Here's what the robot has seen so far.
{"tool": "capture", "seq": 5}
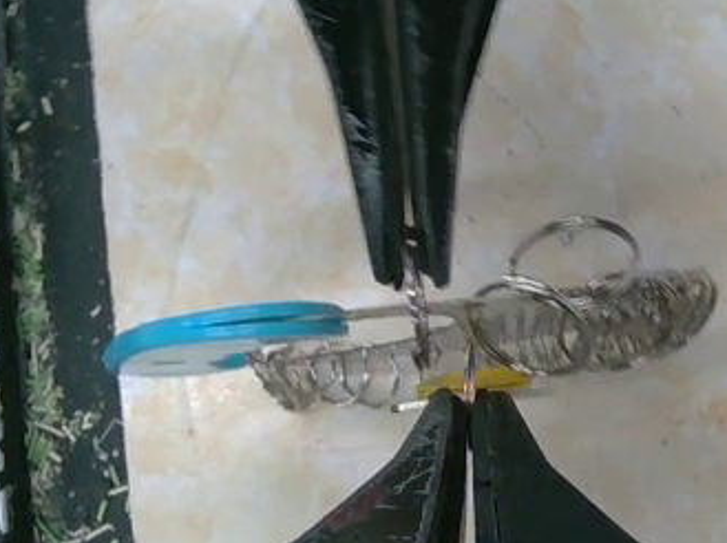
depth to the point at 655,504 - 0.285 m
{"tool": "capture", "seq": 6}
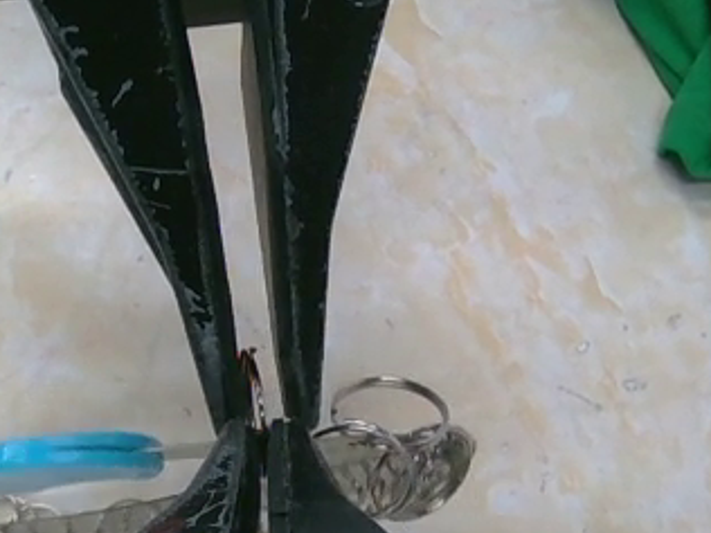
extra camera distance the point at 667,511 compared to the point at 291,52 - 0.220 m
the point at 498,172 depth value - 0.389 m
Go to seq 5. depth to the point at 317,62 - 0.329 m
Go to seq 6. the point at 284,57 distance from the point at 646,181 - 0.322 m
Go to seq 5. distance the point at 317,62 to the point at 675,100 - 0.133 m
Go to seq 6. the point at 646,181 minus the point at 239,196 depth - 0.058 m
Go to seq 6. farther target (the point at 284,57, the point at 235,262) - the point at 235,262
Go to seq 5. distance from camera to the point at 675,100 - 0.307 m
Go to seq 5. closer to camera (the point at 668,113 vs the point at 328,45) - the point at 328,45
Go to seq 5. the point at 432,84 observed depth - 0.121 m
